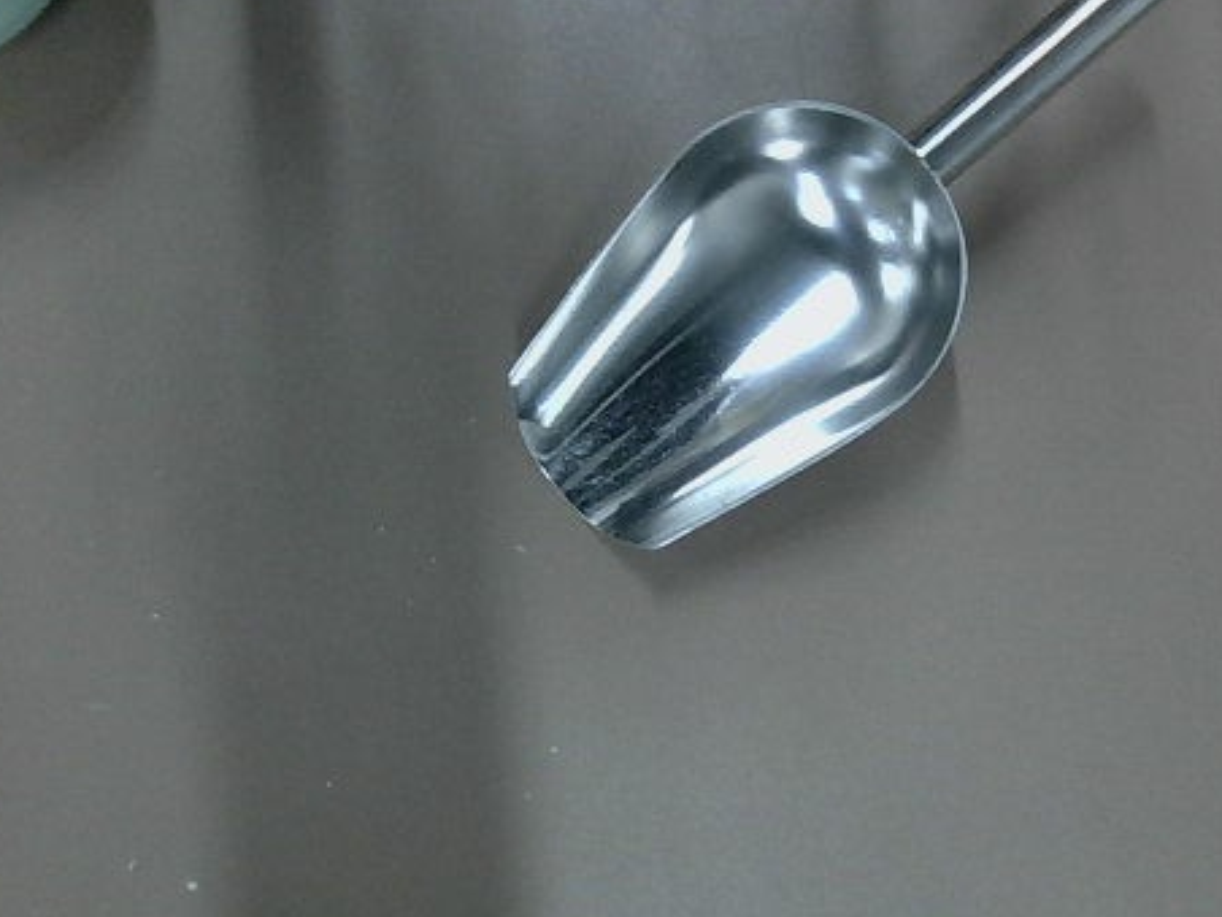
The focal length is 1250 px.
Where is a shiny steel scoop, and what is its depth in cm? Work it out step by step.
Pixel: (771, 301)
Opposite edges: (760, 108), (958, 307)
Span in the image = sqrt((958 - 760)^2 + (307 - 108)^2) = 281 px
True span: about 8.1 cm
Depth = focal length * true span / span in the image = 1250 * 8.1 / 281 = 36.0 cm
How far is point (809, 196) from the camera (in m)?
0.368
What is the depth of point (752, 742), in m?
0.385
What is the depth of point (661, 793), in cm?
38.4
